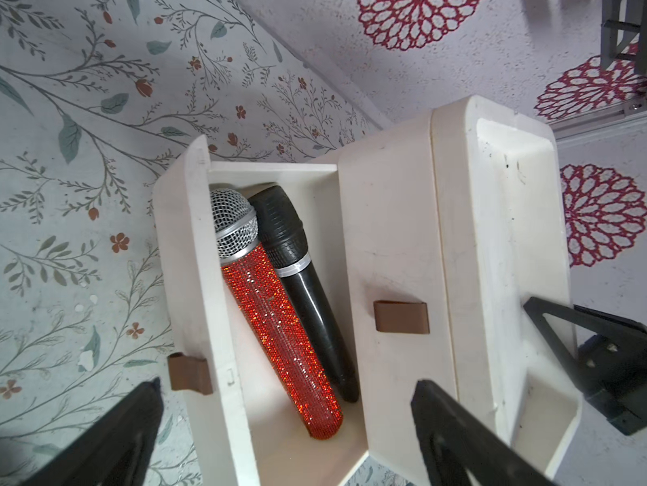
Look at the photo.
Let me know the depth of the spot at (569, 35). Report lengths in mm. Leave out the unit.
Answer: 440
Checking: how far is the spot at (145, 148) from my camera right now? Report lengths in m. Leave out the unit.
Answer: 0.253
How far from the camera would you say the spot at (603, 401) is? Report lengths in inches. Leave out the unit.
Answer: 10.4
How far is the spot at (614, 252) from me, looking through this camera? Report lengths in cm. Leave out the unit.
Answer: 58.9
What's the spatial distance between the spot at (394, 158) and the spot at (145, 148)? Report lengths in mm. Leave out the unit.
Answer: 236
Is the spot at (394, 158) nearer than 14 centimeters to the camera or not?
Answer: no
